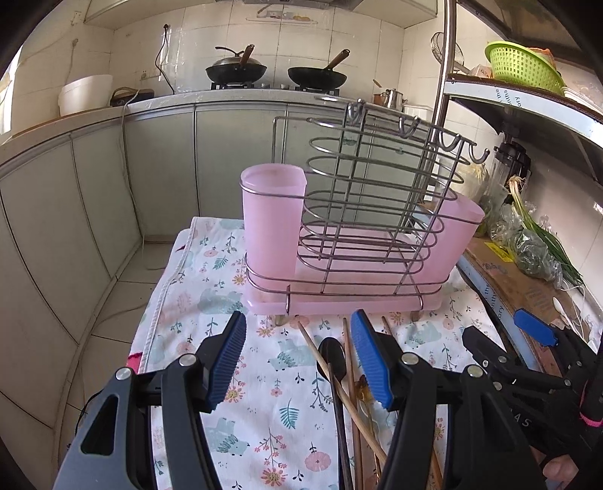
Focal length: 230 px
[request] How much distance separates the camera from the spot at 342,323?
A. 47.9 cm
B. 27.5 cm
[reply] B
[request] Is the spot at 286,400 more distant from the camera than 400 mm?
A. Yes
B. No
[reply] B
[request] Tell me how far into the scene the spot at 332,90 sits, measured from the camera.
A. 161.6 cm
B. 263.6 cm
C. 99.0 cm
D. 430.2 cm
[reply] C
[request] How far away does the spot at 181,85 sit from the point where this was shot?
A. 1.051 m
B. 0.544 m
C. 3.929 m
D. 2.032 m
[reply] A
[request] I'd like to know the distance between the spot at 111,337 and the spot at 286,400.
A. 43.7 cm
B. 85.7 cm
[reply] B
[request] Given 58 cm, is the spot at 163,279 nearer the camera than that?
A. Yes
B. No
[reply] A
